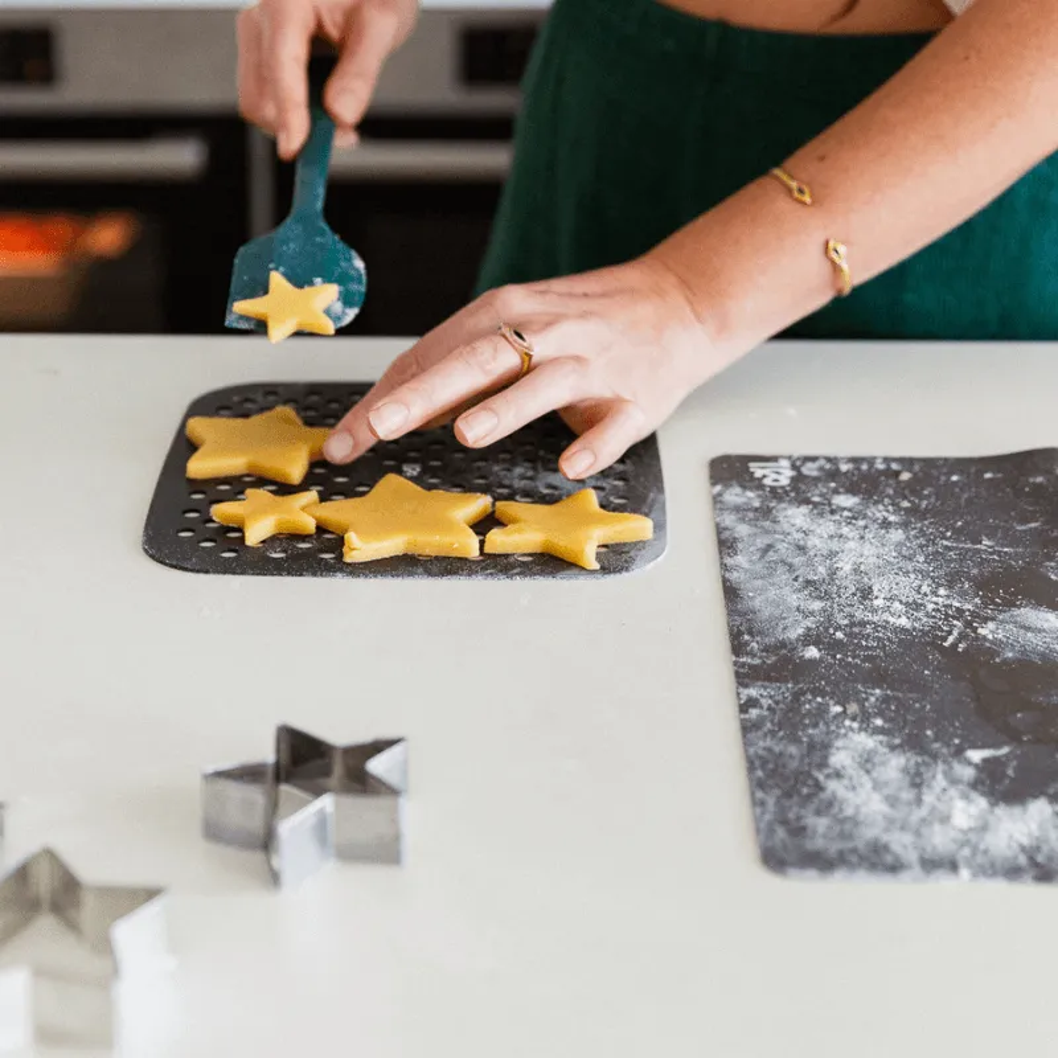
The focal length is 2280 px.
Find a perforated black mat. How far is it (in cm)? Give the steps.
Pixel: (405, 458)
Endpoints: (155, 493), (663, 493)
Span in the image = 663 - 155 = 508 px
Real span ≈ 22.2 cm
Distance = focal length × real span / span in the image = 2280 × 22.2 / 508 = 99.6 cm
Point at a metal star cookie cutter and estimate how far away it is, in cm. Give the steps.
Pixel: (311, 804)
Endpoints: (203, 812), (404, 796)
Span in the image = √((404 - 203)² + (812 - 796)²) = 202 px
Real span ≈ 6.9 cm
Distance = focal length × real span / span in the image = 2280 × 6.9 / 202 = 77.9 cm
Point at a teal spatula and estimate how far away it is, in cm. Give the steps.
Pixel: (302, 242)
Endpoints: (262, 329), (331, 121)
Span in the image = √((331 - 262)² + (329 - 121)²) = 219 px
Real span ≈ 10.3 cm
Distance = focal length × real span / span in the image = 2280 × 10.3 / 219 = 107.2 cm
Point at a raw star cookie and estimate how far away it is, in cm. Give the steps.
Pixel: (405, 521)
Endpoints: (307, 512), (480, 520)
Span in the image = √((480 - 307)² + (520 - 512)²) = 173 px
Real span ≈ 7.2 cm
Distance = focal length × real span / span in the image = 2280 × 7.2 / 173 = 94.9 cm
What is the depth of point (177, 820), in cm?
79.7
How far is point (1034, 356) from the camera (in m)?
1.13
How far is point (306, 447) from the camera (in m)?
1.00
